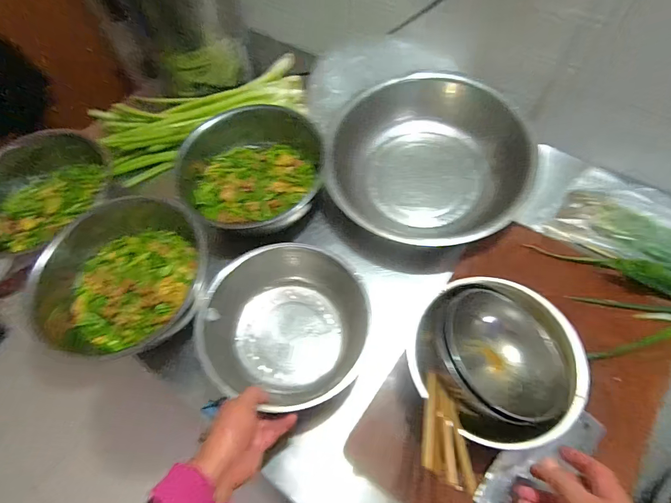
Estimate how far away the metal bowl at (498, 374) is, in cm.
49.2
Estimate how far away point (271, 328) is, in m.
0.52
